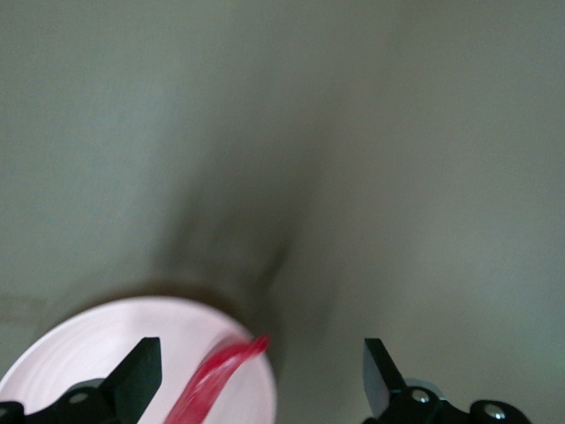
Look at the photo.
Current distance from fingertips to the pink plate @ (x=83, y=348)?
0.161 m

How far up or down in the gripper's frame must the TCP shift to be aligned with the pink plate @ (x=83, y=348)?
down: 0.040 m

